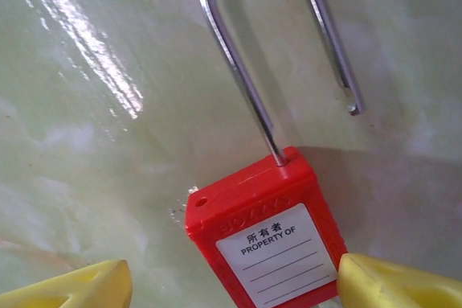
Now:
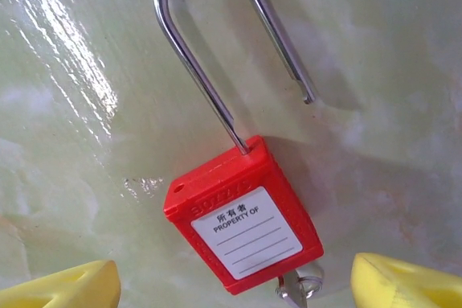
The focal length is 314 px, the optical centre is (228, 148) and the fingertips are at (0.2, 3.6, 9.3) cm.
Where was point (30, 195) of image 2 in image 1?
[80, 232]
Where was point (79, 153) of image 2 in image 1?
[124, 187]
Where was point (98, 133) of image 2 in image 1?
[141, 166]
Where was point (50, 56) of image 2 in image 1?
[88, 93]
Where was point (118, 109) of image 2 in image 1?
[159, 139]
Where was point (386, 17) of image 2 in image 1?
[451, 2]
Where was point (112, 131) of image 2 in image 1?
[155, 162]
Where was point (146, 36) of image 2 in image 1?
[181, 61]
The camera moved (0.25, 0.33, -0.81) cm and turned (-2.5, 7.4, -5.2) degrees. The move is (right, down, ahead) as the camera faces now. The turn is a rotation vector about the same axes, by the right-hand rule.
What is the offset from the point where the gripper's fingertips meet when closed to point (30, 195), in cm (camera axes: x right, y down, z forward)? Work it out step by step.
Same point in image 1: (80, 232)
Lens distortion: small
With the camera's turn undone = (80, 232) rotated by (2.5, -7.4, 5.2) degrees = (22, 207)
Disparity in y = 207 - 195 = 12 px
Pixels from centre = 207 - 148 = 59 px
Depth = (focal length * move down - pixels from centre * move ahead) / disparity = (314 * 0.33 - 59 * (-0.81)) / 12 = (103.62 - (-47.79)) / 12 = 151.41 / 12 = 12.6 cm
Right of the camera = (x - centre x) * depth / focal length = (30 - 228) * 12.6 / 314 = -7.9 cm
Down from the camera = (y - centre y) * depth / focal length = (195 - 148) * 12.6 / 314 = 1.9 cm
Offset = (right, down, depth) - fingertips = (-7.9, 1.9, 12.6) - (0.2, 3.6, 9.3) = (-8.1, -1.7, 3.3) cm
Between the fingers? no
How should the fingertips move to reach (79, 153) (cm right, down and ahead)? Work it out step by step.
Same point in image 1: (124, 187)
Lens distortion: small
With the camera's turn undone = (124, 187) rotated by (2.5, -7.4, 5.2) degrees = (75, 163)
Disparity in y = 163 - 153 = 10 px
Pixels from centre = 163 - 148 = 15 px
Depth = (focal length * move down - pixels from centre * move ahead) / disparity = (314 * 0.33 - 15 * (-0.81)) / 10 = (103.62 - (-12.15)) / 10 = 115.77 / 10 = 11.6 cm
Right of the camera = (x - centre x) * depth / focal length = (79 - 228) * 11.6 / 314 = -5.5 cm
Down from the camera = (y - centre y) * depth / focal length = (153 - 148) * 11.6 / 314 = 0.2 cm
Offset = (right, down, depth) - fingertips = (-5.5, 0.2, 11.6) - (0.2, 3.6, 9.3) = (-5.7, -3.4, 2.3) cm
Between the fingers? no
